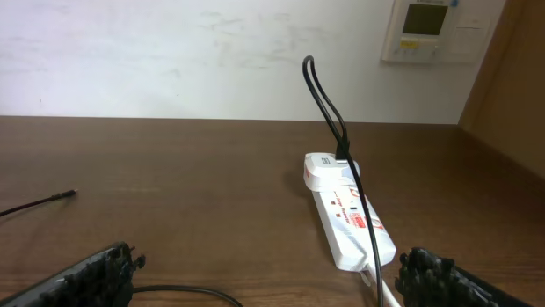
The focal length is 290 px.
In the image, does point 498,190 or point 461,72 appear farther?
point 461,72

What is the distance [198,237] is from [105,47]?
0.417 metres

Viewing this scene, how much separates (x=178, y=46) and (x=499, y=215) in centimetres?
58.7

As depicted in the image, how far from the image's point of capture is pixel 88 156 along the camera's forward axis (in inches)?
17.83

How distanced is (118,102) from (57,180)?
9.07 inches

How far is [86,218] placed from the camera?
33.5 cm

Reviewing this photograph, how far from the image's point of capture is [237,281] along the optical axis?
0.277 meters

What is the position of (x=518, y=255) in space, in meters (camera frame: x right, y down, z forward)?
(0.287, 0.119, 0.332)

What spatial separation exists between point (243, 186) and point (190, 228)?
10.3 cm

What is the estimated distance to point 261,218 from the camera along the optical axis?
14.01 inches

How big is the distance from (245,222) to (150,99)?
37.1 centimetres

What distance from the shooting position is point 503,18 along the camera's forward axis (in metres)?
0.567

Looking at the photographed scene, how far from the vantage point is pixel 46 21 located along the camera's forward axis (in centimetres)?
48.9

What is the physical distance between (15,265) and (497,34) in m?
0.851

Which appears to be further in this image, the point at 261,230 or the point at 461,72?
the point at 461,72

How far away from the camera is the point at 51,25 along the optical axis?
49.3 centimetres

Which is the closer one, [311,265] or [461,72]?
[311,265]

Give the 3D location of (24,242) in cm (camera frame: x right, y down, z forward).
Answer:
(-26.4, 9.4, 29.8)

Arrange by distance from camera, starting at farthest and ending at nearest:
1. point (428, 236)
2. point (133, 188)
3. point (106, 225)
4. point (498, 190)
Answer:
point (498, 190) > point (133, 188) > point (428, 236) > point (106, 225)

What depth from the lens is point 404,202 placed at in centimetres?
40.7

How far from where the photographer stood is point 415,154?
1.771 ft

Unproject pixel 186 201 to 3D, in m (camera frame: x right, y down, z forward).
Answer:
(-0.113, 0.064, 0.375)

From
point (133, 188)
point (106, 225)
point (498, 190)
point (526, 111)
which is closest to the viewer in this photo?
point (106, 225)
